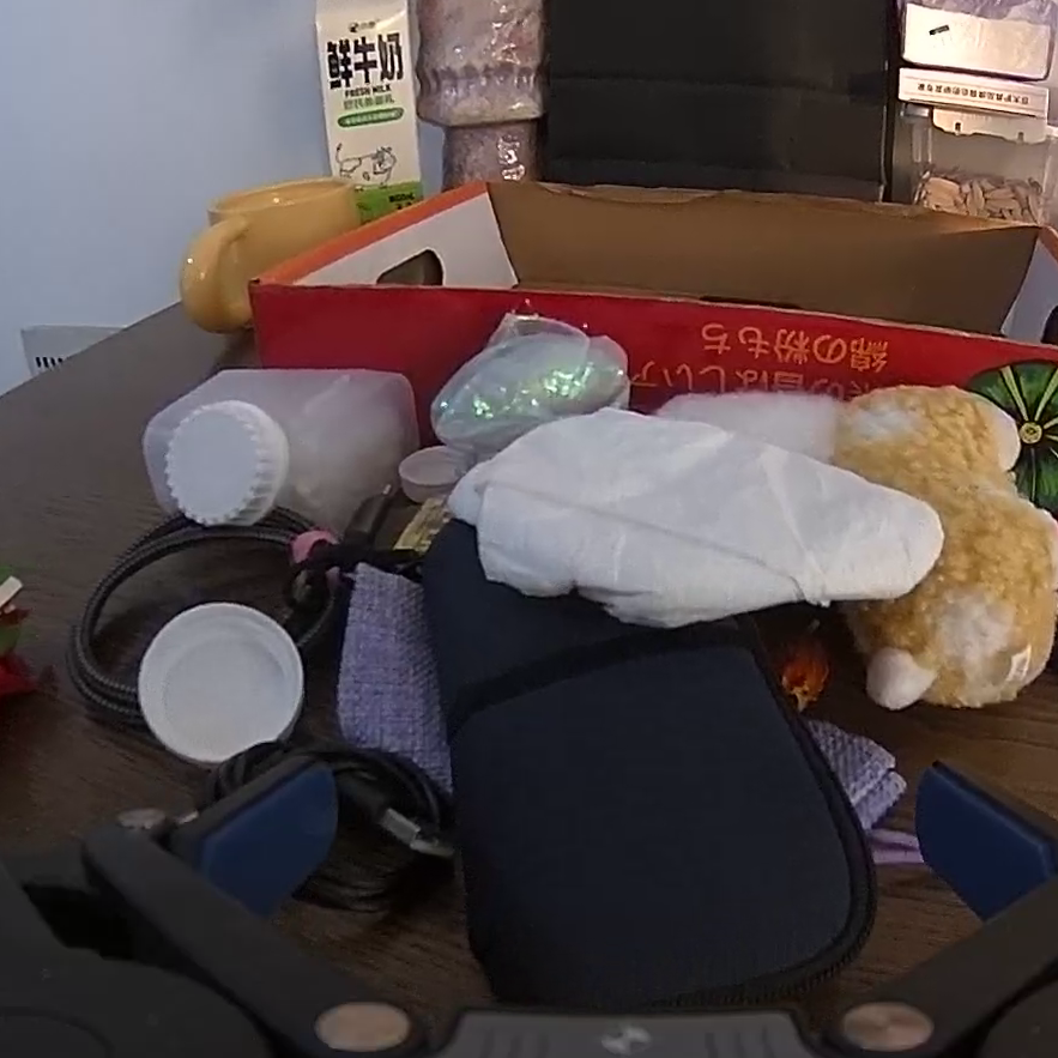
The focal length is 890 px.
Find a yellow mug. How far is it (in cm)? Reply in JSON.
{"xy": [268, 223], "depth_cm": 46.1}
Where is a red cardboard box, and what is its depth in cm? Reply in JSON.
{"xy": [961, 283], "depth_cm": 45.1}
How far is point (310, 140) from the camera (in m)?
0.818
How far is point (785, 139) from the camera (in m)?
0.575
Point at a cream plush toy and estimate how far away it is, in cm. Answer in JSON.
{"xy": [968, 634], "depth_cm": 19.2}
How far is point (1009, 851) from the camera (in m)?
0.100
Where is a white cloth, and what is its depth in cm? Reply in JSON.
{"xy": [669, 520], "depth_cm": 18.7}
